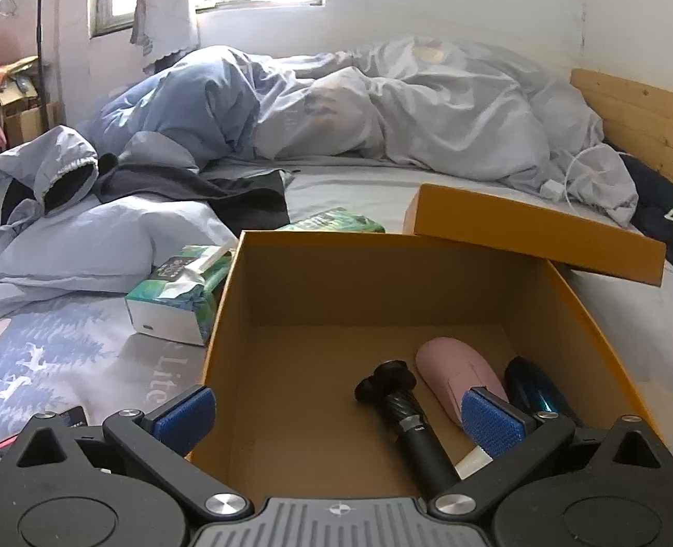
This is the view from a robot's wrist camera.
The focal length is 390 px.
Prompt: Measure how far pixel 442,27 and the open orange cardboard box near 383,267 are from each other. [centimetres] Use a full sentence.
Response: The real-world distance between pixel 442,27 and the open orange cardboard box near 383,267 is approximately 130 cm.

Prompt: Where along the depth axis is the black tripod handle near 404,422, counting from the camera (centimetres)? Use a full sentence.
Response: Looking through the camera, the black tripod handle near 404,422 is about 28 cm away.

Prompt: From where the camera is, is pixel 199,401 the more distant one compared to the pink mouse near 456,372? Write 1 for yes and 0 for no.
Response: 0

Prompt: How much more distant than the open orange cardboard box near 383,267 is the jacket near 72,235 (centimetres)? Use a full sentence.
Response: From the viewpoint, the jacket near 72,235 is farther than the open orange cardboard box near 383,267 by approximately 9 cm.

